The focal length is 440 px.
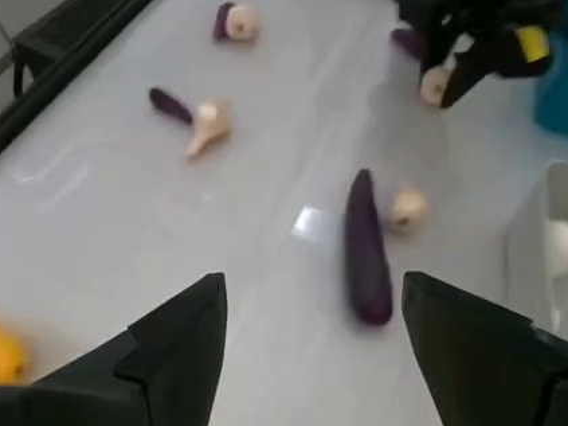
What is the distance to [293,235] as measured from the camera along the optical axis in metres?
0.41

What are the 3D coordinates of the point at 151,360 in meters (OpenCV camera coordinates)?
(-0.020, 0.022, 0.063)

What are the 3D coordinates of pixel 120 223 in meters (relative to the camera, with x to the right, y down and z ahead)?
(-0.154, 0.010, 0.404)

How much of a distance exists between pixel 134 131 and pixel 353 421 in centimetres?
35.5

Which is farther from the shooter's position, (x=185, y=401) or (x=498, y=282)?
(x=498, y=282)

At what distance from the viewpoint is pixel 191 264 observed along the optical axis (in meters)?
0.39

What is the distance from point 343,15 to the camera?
23.64 inches

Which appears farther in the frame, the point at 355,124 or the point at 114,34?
the point at 114,34

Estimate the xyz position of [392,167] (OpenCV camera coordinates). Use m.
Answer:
(0.114, -0.048, 0.461)

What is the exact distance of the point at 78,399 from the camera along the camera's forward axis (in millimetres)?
42

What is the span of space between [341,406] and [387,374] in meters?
0.04

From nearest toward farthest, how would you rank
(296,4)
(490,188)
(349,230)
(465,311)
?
(465,311)
(349,230)
(490,188)
(296,4)

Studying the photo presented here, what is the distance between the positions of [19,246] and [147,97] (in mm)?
213

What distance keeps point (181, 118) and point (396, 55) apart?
11.26 inches

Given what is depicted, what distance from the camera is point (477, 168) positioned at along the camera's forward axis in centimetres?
46.6

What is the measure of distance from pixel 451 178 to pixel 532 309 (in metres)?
0.17

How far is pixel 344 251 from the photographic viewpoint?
1.314ft

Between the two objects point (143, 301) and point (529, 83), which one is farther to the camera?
point (529, 83)

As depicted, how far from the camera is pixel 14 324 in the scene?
0.35 m

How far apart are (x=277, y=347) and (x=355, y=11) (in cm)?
47.6

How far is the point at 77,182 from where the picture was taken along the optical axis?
426 millimetres

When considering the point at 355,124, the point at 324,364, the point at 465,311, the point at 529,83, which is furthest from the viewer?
the point at 529,83

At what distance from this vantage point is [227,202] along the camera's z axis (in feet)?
1.39
